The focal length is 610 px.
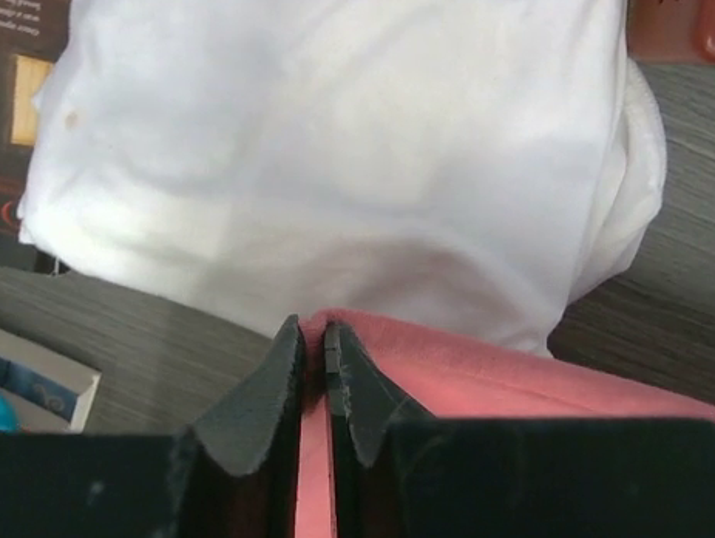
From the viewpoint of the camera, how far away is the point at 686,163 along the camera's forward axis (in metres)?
0.248

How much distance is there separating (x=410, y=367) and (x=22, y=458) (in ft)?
0.458

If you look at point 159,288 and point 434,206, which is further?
point 159,288

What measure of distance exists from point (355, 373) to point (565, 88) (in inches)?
6.25

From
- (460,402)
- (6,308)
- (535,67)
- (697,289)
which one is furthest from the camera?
(6,308)

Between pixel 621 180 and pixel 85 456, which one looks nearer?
pixel 85 456

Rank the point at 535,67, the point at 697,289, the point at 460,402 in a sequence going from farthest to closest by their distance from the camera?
1. the point at 697,289
2. the point at 535,67
3. the point at 460,402

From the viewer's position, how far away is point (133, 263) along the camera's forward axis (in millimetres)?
235

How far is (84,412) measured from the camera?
29.7cm

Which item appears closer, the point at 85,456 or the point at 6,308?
the point at 85,456

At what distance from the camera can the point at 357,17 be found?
0.215 meters

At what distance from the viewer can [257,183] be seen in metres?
0.218

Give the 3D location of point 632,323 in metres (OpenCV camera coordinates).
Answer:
(0.121, 0.024, 0.273)

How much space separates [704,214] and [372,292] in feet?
0.469

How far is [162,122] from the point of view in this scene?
0.709 feet

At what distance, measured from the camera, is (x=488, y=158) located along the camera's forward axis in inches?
8.85

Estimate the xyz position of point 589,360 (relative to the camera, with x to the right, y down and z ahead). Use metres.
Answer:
(0.105, 0.042, 0.280)

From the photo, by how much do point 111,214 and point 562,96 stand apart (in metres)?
0.169

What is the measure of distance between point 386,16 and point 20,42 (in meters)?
0.147

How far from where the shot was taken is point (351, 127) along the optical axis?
222 millimetres

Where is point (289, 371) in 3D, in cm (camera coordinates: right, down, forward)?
(-1.2, 1.8, 10.8)

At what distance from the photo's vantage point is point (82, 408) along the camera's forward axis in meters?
0.292

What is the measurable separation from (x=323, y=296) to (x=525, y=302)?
76 millimetres
